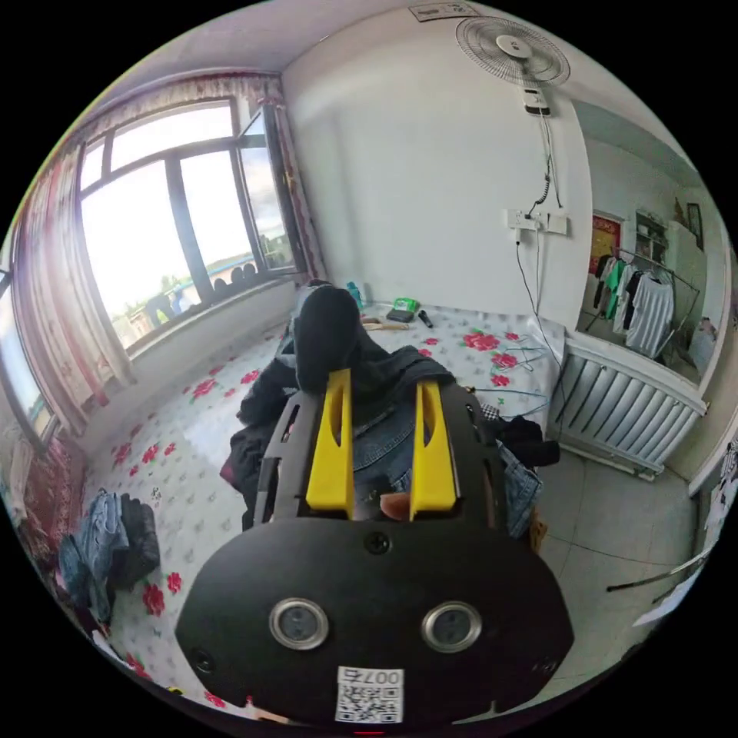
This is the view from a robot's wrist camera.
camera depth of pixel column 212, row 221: 136.6 centimetres
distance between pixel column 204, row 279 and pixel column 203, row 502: 185.7 centimetres
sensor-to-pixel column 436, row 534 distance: 4.6 centimetres
